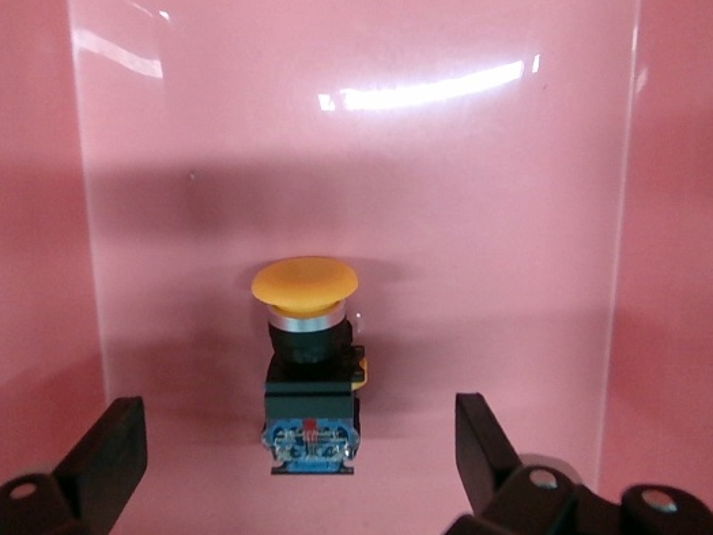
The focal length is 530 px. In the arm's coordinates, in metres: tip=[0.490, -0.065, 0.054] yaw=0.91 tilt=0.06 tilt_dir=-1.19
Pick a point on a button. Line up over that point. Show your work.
Button: pixel (308, 347)
Going straight down, the gripper lands at: (307, 363)
Offset right in the image ≈ 0.001 m
Offset up in the image ≈ 0.006 m
Image right, in the arm's axes = (cos(yaw), sin(yaw)) = (cos(0.91), sin(0.91)) = (0.614, 0.790)
Image up, in the arm's axes = (-sin(yaw), cos(yaw)) = (-0.790, 0.614)
Move = offset right × image right + offset up × image up = 0.001 × (0.614, 0.790) + 0.006 × (-0.790, 0.614) = (-0.004, 0.004) m
New position = tip + move = (0.490, -0.065) + (-0.004, 0.004) = (0.486, -0.061) m
Length of the move = √((-0.004)² + 0.004²) = 0.006 m
Lined up before moving (within 0.02 m)? 0.006 < 0.02, so yes
